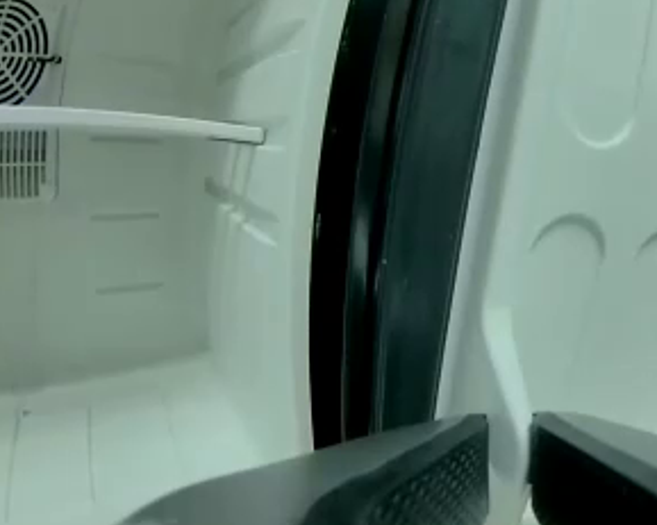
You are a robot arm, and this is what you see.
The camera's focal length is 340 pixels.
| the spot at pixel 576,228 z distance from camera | 11.2 cm |
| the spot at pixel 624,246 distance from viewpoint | 11.2 cm |
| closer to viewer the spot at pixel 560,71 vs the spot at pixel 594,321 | The spot at pixel 560,71 |
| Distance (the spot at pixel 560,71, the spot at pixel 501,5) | 3.7 cm |
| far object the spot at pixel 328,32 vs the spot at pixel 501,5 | The spot at pixel 328,32 |
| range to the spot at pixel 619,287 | 11.8 cm |
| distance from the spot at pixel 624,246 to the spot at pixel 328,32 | 15.7 cm |
